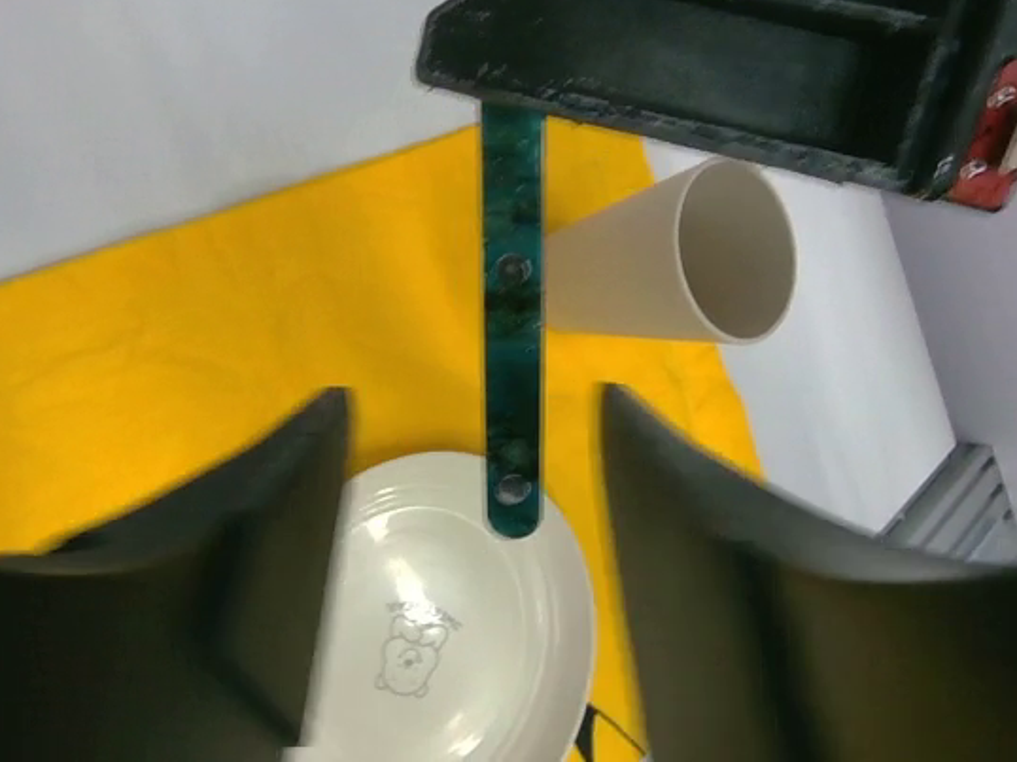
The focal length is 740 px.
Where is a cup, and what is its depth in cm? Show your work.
Location: (653, 280)
Edge pixels: (670, 178), (670, 339)
Size in the image = 339 - 178 = 161 px
Real size ≈ 7.4 cm
Distance from the camera = focal length * real size / size in the image = 740 * 7.4 / 161 = 34.0 cm
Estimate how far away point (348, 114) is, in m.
0.378
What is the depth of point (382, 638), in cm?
35.9
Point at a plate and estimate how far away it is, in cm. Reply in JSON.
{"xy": [460, 628], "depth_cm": 38.2}
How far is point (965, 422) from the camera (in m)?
0.721
